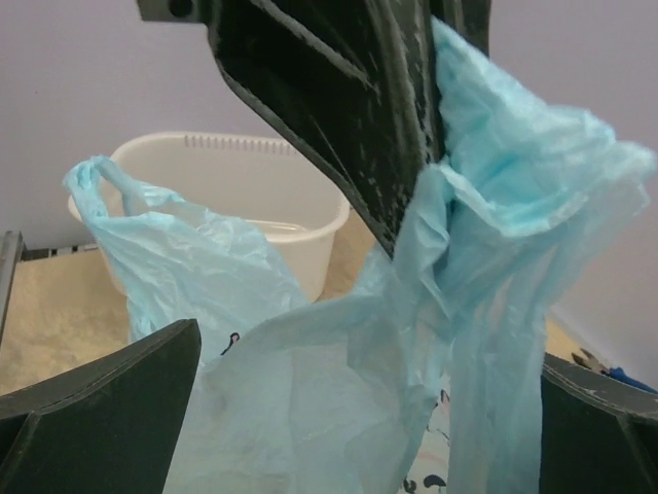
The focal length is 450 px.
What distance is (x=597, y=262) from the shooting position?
1.975 ft

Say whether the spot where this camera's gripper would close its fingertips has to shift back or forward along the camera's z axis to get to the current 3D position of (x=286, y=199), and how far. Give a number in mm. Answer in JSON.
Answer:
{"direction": "forward", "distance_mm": 612}

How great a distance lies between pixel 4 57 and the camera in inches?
22.86

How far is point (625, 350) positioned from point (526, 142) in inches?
25.66

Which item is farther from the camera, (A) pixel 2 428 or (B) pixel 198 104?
(B) pixel 198 104

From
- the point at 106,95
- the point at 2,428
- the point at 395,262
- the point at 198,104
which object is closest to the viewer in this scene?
the point at 2,428

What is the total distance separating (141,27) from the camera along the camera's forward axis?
2.039ft

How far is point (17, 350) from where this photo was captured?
530 millimetres

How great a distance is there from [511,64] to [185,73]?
1.632 ft

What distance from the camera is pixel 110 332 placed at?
0.562 meters

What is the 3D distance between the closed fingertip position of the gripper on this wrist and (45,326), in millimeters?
553

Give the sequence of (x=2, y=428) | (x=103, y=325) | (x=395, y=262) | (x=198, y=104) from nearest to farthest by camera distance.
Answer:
(x=2, y=428)
(x=395, y=262)
(x=103, y=325)
(x=198, y=104)

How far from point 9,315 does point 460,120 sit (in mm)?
670

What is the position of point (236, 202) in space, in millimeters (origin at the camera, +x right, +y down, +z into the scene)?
(-157, -76, 766)

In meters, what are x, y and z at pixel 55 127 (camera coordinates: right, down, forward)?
(-0.396, -0.173, 0.647)

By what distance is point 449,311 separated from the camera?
79mm

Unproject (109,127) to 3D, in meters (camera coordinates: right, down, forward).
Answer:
(-0.331, -0.180, 0.676)

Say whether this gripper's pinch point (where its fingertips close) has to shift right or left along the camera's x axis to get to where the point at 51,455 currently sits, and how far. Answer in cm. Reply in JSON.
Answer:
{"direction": "left", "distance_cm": 4.5}

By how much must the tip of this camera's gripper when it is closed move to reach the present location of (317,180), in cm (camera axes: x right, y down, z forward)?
(-1.9, -13.5, 57.6)

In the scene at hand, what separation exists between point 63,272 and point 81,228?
117 mm

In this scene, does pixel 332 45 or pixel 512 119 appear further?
pixel 332 45

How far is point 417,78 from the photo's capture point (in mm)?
75

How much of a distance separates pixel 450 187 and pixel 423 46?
0.97 inches

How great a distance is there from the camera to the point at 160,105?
688 mm

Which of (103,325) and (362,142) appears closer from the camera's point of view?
(362,142)

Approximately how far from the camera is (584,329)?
24.71 inches

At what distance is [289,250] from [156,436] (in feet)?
1.332
